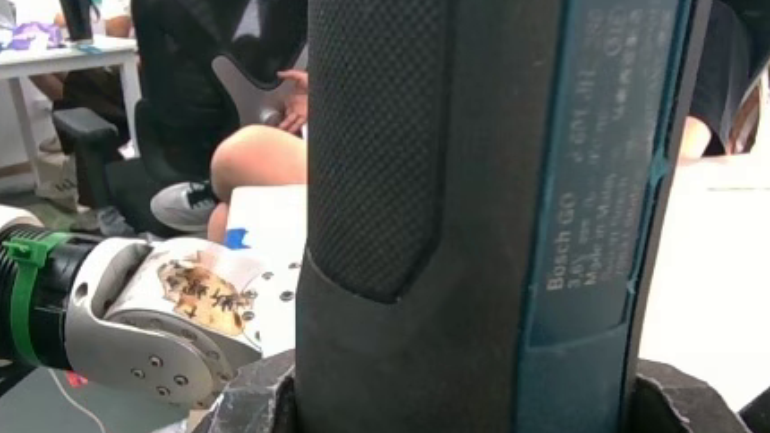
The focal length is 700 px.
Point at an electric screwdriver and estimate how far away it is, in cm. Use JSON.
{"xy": [507, 22], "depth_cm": 5.4}
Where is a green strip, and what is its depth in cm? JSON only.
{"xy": [27, 251], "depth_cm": 26.4}
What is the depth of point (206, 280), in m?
0.262
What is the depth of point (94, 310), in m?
0.258
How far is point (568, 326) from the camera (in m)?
0.062
